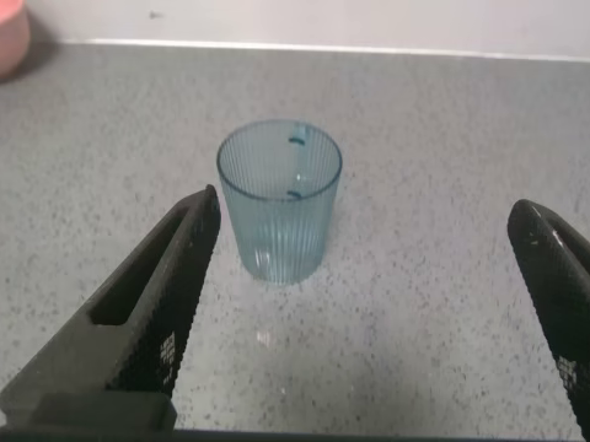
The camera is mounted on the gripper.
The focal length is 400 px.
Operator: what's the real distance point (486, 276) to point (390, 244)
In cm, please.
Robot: 8.8cm
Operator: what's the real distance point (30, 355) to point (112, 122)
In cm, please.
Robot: 27.4cm
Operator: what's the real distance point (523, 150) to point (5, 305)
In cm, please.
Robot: 53.1cm
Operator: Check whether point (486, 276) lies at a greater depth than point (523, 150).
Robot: no
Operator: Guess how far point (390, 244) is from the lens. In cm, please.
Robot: 35.9cm
